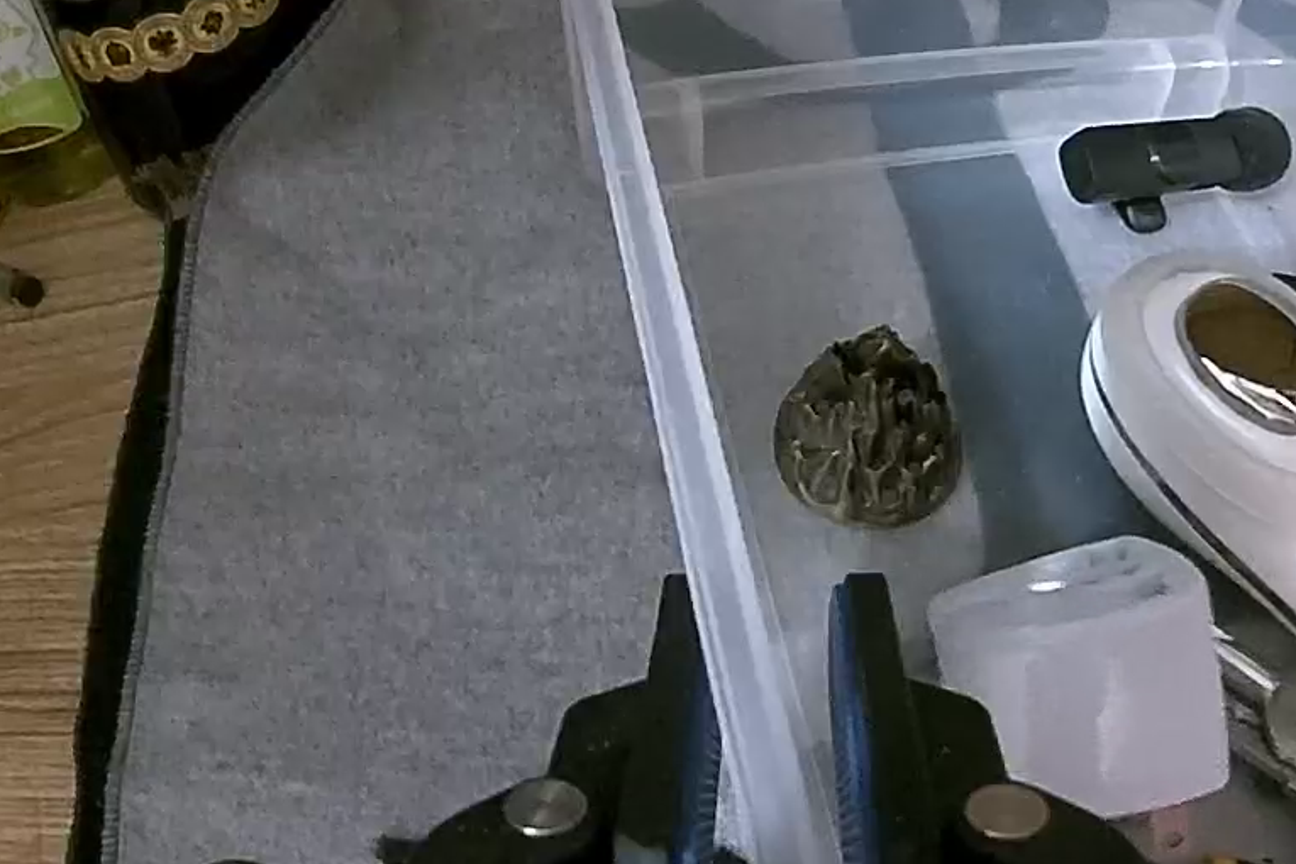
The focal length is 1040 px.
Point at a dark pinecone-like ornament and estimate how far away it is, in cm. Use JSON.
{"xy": [868, 427], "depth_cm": 16.6}
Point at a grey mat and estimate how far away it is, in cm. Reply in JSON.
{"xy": [410, 305], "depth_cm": 20.5}
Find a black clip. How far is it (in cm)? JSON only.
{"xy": [1173, 156], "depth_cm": 20.6}
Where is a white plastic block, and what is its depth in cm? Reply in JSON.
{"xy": [1080, 670], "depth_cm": 12.8}
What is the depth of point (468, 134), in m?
0.23
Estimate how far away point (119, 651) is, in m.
0.16
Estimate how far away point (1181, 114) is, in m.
0.24
